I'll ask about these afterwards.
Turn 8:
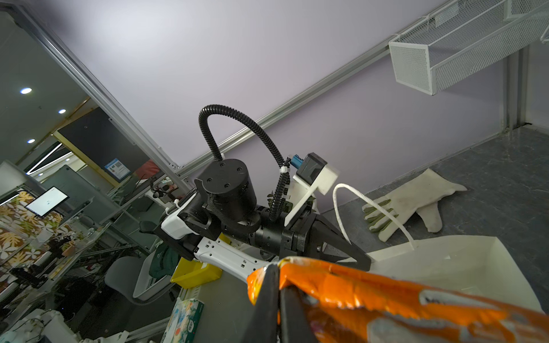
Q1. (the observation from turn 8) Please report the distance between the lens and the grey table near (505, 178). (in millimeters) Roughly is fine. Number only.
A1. 482

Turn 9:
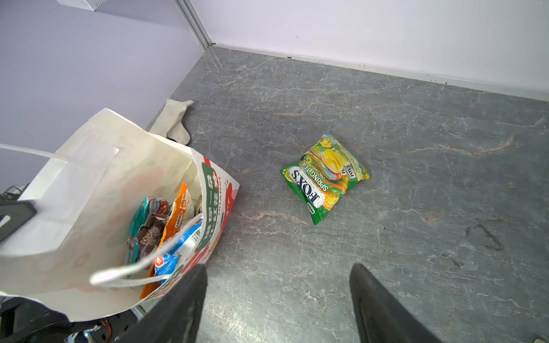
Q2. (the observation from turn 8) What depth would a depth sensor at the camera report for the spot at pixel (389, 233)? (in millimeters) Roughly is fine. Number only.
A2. 519

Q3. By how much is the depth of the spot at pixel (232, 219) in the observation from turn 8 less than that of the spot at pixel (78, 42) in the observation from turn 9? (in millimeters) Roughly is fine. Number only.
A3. 226

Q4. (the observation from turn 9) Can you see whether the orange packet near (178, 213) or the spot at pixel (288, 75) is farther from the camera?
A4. spot at pixel (288, 75)

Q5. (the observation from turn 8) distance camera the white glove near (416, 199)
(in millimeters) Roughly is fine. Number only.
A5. 559

